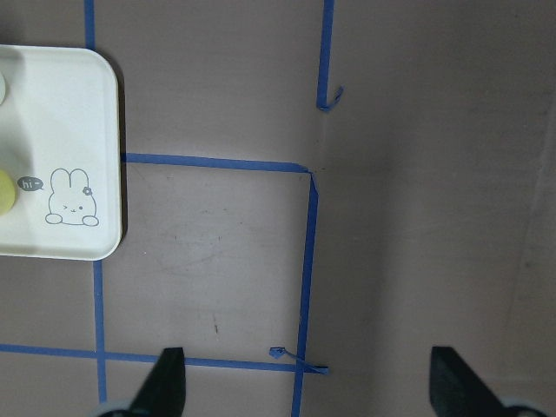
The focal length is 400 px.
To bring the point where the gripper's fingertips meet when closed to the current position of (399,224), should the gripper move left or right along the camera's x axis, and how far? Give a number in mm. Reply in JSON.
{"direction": "right", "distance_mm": 119}

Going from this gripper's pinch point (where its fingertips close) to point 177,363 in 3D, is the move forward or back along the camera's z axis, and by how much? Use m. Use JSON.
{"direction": "back", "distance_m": 0.028}

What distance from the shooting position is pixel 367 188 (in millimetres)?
437

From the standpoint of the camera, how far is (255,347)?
0.480 metres

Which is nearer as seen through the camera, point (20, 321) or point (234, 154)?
point (234, 154)

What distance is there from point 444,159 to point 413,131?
0.150ft

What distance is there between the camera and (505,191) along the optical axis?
1.428ft

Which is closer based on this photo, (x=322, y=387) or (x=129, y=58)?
(x=129, y=58)

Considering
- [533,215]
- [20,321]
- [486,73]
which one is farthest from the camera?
[20,321]

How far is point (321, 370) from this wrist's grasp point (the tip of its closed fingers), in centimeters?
35.3

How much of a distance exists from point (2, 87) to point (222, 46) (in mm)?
232

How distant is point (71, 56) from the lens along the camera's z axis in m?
0.410

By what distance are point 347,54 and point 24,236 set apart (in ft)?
1.334

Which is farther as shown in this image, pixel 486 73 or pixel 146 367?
pixel 146 367

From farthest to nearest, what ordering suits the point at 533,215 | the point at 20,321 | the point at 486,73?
the point at 20,321
the point at 533,215
the point at 486,73

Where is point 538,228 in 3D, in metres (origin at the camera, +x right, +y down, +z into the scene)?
(0.284, 0.021, 0.443)

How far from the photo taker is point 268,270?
459 millimetres

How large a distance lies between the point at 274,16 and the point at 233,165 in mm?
156

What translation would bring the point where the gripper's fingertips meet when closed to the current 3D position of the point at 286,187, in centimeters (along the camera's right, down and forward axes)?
(-0.6, -8.3, 27.8)

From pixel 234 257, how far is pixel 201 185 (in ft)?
0.293

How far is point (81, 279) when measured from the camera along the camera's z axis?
1.526 ft

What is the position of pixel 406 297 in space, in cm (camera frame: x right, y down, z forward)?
(14.5, 10.0, 46.3)

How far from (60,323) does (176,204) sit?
207 millimetres

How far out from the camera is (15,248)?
457mm

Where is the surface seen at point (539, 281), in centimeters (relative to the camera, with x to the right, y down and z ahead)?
(29.4, 8.0, 45.6)

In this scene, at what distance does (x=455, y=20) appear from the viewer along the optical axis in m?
0.400

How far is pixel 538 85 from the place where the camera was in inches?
16.20
